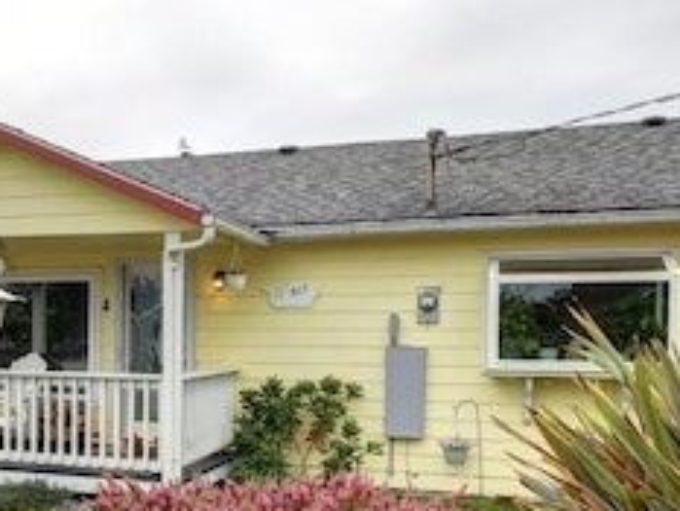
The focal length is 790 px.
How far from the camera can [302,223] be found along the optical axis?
9.09 metres

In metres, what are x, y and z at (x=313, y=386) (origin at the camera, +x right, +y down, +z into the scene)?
(-0.34, 1.53, 9.07)

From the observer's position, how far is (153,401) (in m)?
8.16

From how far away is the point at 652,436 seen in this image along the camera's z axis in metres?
2.86

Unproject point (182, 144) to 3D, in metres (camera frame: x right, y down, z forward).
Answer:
(-3.16, -2.12, 15.53)

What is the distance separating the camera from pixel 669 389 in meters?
2.91

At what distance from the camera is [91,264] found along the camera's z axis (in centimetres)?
968

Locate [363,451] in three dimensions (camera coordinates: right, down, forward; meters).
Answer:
(0.22, 2.23, 8.94)

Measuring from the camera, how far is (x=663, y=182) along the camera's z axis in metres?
9.34

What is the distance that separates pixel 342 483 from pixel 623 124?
35.6ft

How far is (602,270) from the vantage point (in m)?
8.97

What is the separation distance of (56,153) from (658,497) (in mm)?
6416

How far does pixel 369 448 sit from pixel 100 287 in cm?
386

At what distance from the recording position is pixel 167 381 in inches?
292

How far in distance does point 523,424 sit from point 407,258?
7.19 feet

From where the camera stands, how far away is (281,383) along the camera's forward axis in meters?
9.15

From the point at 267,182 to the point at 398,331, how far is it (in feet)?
10.3
